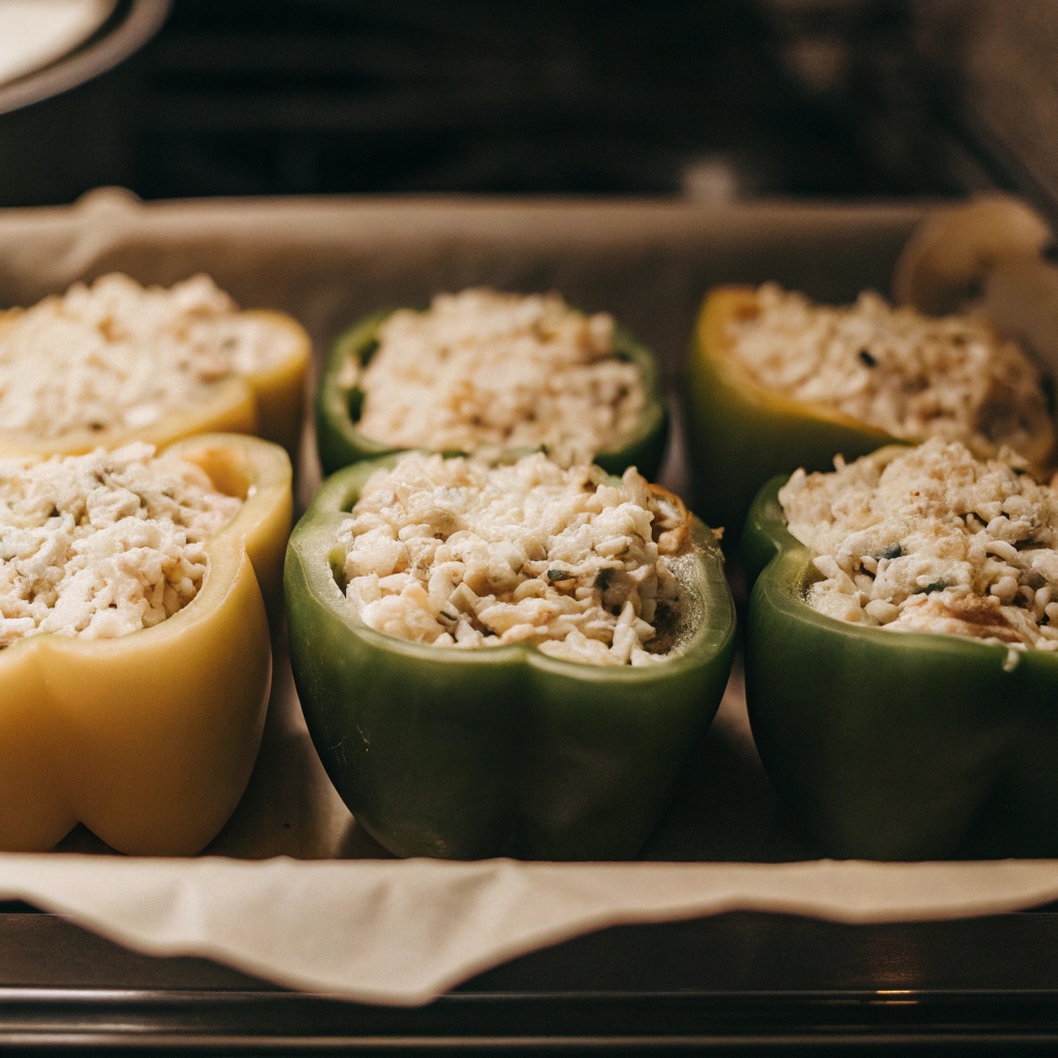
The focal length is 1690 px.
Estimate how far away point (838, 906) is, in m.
0.276
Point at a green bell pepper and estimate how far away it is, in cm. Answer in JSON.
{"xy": [494, 716], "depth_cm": 31.1}
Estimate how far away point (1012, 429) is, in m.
0.413
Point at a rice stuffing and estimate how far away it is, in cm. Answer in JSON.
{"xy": [517, 558], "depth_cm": 31.9}
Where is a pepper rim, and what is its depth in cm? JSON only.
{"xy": [335, 599], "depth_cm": 32.0}
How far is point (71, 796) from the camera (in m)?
0.330
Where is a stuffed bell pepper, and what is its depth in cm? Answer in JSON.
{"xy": [503, 652], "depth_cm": 30.7}
